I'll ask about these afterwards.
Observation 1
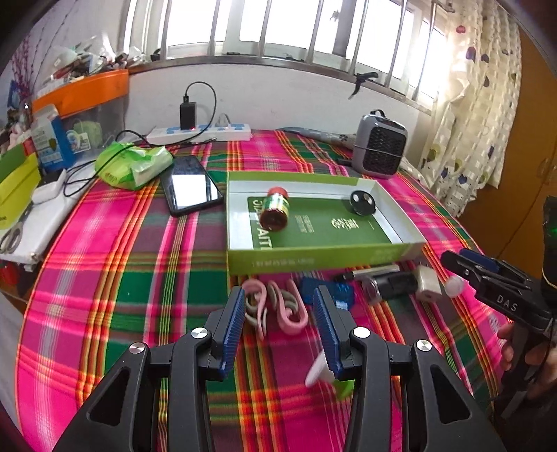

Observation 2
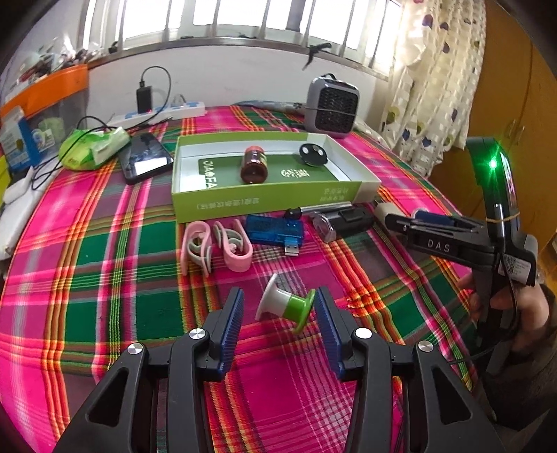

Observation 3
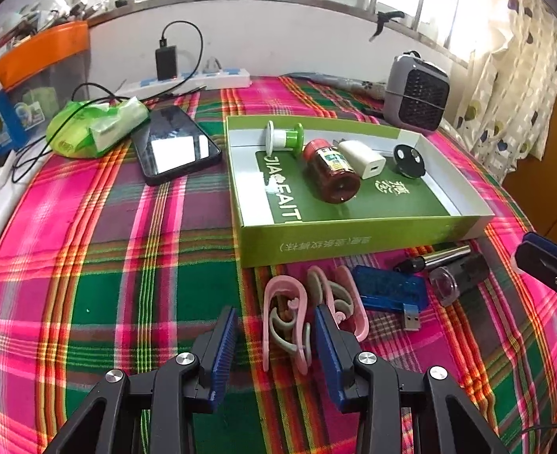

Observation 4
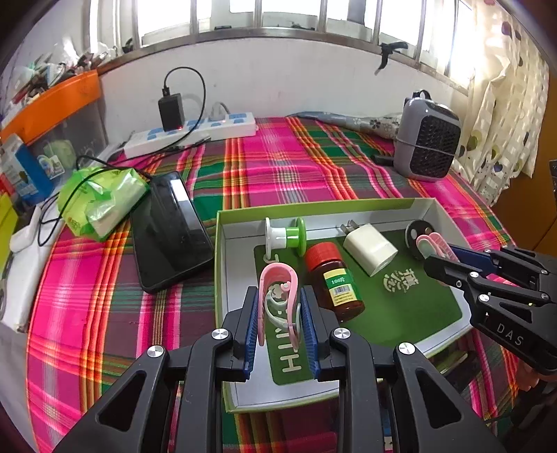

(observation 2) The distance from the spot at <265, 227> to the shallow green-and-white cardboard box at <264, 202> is 1.3in.
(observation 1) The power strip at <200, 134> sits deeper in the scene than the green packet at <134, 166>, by 7.2in.
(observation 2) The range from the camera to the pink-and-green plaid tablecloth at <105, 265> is 5.7in.
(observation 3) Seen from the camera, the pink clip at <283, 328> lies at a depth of 4.3in.
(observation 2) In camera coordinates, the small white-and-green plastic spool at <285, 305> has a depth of 5.0in.
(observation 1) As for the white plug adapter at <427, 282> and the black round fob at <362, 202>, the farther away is the black round fob.
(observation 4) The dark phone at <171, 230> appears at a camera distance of 7.5in.
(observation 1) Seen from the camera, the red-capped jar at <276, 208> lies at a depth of 9.2in.
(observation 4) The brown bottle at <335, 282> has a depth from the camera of 5.3in.
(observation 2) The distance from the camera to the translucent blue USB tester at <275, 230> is 7.4in.
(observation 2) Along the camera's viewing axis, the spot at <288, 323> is 5.7in out.
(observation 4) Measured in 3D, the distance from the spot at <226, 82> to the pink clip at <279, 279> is 17.8in.
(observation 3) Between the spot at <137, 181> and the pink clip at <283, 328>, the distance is 7.1in.
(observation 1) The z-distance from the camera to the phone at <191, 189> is 11.0in.
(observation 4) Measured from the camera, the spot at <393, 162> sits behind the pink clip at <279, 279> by 6.2in.
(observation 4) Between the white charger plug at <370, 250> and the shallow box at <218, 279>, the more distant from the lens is the white charger plug.
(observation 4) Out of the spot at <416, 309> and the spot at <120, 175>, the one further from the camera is the spot at <120, 175>.
